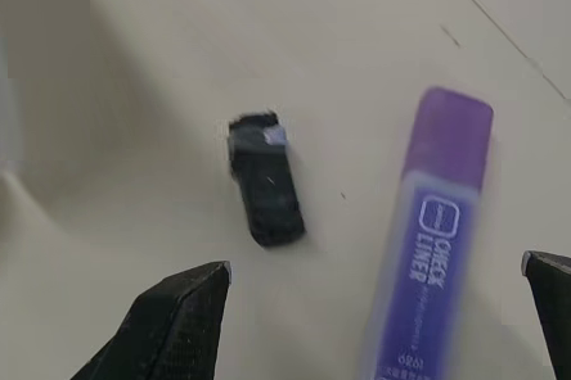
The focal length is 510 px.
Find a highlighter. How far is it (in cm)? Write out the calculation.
Position in the image: (430, 263)
Edge pixels: (382, 261), (462, 274)
Span in pixels = √((462 - 382)² + (274 - 261)²) = 81 px
Real span ≈ 2.5 cm
Depth = focal length × real span / span in pixels = 510 × 2.5 / 81 = 15.7 cm
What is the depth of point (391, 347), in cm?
14.3
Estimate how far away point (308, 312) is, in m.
0.160
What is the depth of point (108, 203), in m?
0.156
